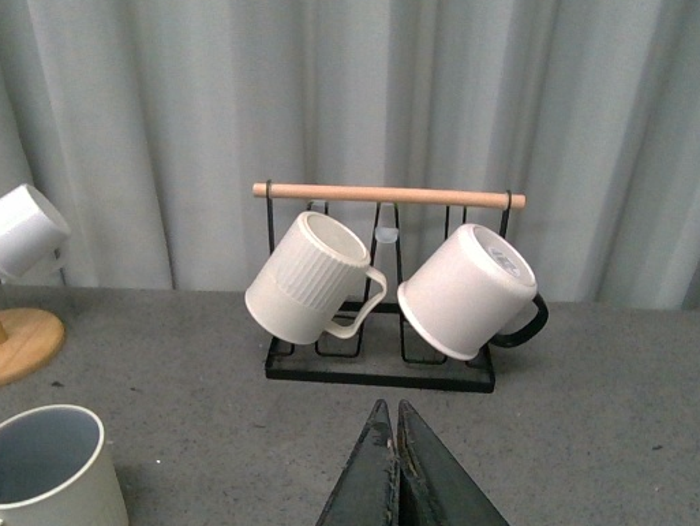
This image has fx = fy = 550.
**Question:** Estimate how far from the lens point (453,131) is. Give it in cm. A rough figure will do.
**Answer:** 61

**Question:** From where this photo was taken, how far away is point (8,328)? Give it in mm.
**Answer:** 581

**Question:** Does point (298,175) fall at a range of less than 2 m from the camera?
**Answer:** yep

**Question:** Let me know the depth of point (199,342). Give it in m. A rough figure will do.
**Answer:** 0.59

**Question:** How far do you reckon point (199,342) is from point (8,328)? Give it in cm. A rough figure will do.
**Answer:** 21

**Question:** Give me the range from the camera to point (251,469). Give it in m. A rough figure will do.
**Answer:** 0.43

